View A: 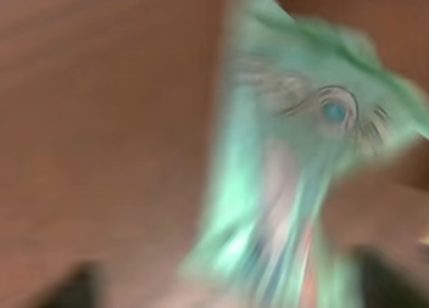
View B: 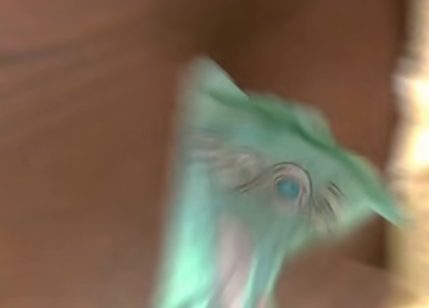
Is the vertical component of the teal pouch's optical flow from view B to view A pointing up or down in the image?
up
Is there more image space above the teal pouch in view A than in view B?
no
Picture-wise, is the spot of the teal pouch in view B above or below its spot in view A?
below
